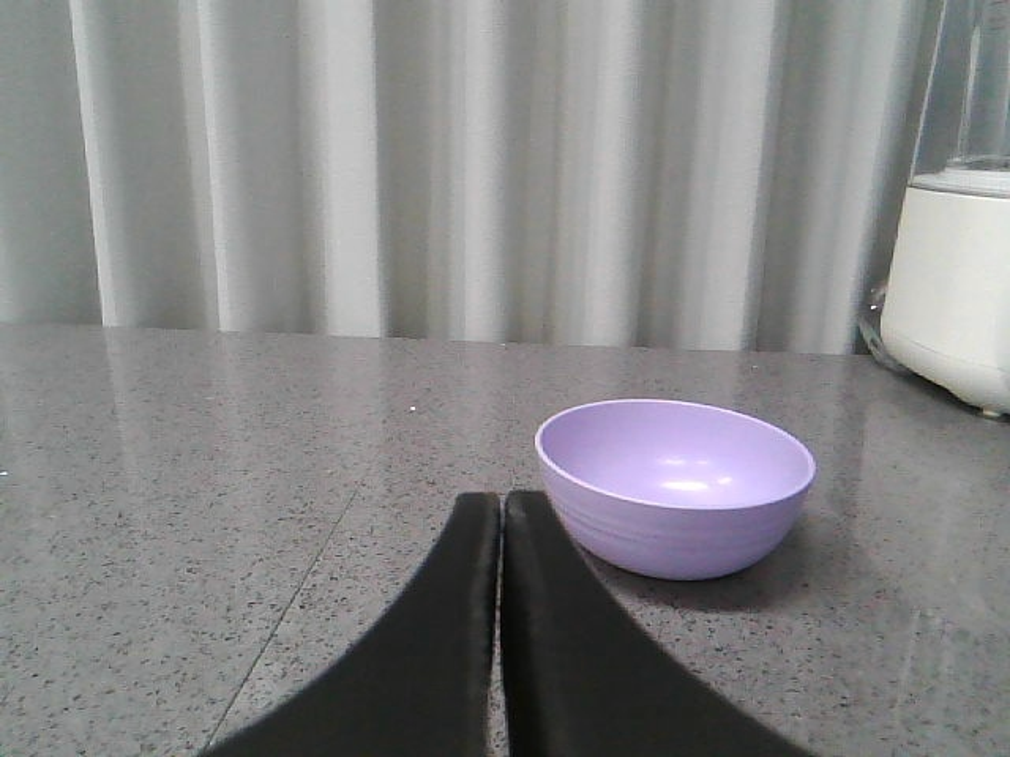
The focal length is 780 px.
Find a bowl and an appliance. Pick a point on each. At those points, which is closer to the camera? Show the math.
Bowl: pixel (674, 489), depth ≈ 43.6 cm
Appliance: pixel (944, 322), depth ≈ 61.5 cm
Depths: 43.6 < 61.5
Closer: bowl
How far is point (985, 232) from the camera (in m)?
0.573
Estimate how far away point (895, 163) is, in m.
0.727
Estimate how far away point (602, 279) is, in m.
0.782
